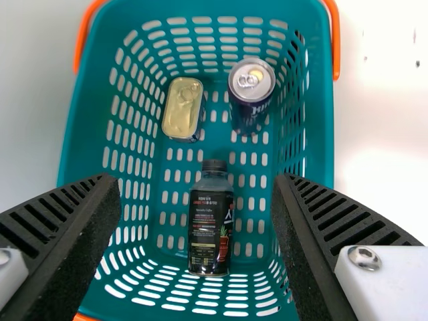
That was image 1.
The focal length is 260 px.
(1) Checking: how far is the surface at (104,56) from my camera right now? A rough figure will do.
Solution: 31 cm
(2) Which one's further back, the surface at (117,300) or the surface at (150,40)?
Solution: the surface at (150,40)
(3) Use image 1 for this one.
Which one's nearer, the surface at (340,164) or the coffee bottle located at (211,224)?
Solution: the surface at (340,164)
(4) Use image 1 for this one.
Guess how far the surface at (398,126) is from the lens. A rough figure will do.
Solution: 29 cm
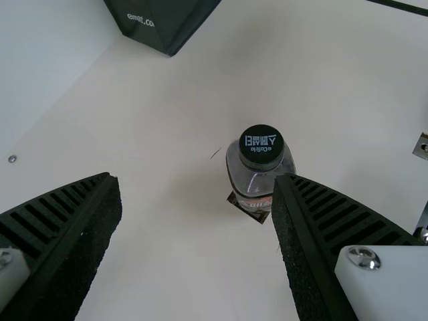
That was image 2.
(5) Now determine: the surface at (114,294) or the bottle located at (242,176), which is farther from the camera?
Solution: the surface at (114,294)
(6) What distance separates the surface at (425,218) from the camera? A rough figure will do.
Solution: 34 cm
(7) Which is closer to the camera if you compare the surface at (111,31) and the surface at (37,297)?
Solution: the surface at (37,297)
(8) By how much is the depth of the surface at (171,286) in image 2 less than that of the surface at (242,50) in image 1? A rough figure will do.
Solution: 5 cm
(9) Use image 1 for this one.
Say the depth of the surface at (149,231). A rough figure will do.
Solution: 43 cm
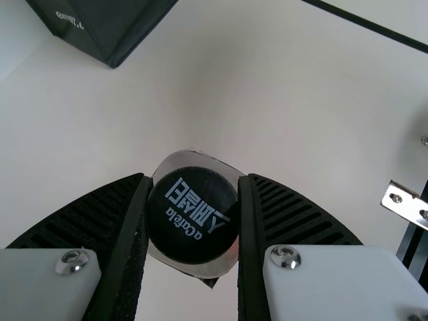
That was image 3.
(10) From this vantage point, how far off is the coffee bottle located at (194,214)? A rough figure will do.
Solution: 10 cm
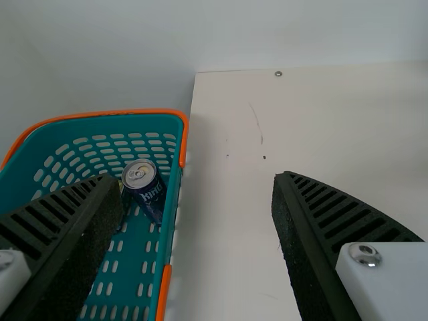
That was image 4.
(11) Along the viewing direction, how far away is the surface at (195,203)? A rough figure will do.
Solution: 38 cm
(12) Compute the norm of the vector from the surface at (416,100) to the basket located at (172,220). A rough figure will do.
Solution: 45 cm
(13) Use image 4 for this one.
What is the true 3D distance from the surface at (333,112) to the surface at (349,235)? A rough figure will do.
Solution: 42 cm
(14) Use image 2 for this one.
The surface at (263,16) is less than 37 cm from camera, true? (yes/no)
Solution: no
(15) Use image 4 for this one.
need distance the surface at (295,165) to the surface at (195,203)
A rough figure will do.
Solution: 16 cm
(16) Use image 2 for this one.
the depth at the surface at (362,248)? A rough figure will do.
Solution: 7 cm
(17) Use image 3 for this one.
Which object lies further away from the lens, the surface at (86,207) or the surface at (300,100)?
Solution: the surface at (300,100)
